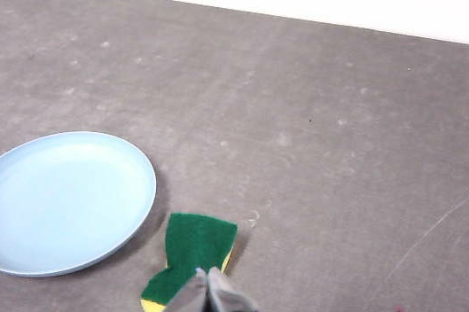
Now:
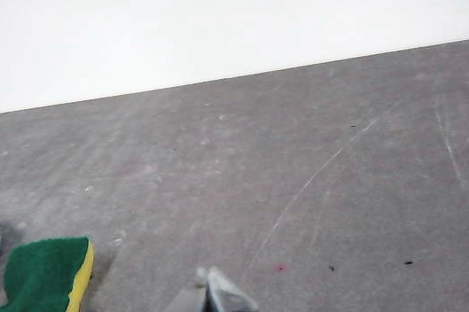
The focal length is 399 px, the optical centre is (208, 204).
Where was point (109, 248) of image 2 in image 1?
[244, 227]
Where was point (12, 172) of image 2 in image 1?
[149, 92]
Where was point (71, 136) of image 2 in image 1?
[204, 59]
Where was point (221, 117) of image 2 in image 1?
[362, 91]
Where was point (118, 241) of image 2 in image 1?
[252, 222]
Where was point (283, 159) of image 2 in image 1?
[421, 178]
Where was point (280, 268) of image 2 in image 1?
[398, 310]
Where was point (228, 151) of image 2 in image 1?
[365, 145]
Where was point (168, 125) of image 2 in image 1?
[306, 82]
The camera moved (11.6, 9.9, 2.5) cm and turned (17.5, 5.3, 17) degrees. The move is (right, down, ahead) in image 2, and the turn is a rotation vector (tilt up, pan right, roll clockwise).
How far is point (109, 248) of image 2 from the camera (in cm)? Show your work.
In image 1: (244, 227)
Lens distortion: small
Without the rotation = (244, 227) rotated by (-17.5, -5.3, -17) degrees = (233, 346)
Shift in x = 233 - 109 = 124 px
Pixels from centre = 233 - 208 = 25 px
Depth = (focal length * move right - pixels from centre * move ahead) / shift = (399 * 11.6 - 25 * 2.5) / 124 = (4628.4 - 62.5) / 124 = 4565.9 / 124 = 36.8 cm
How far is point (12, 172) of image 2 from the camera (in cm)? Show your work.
In image 1: (149, 92)
Lens distortion: small
Without the rotation = (149, 92) rotated by (-17.5, -5.3, -17) degrees = (101, 241)
Shift in x = 101 - 12 = 89 px
Pixels from centre = 101 - 208 = -107 px
Depth = (focal length * move right - pixels from centre * move ahead) / shift = (399 * 11.6 - (-107) * 2.5) / 89 = (4628.4 - (-267.5)) / 89 = 4895.9 / 89 = 55.0 cm
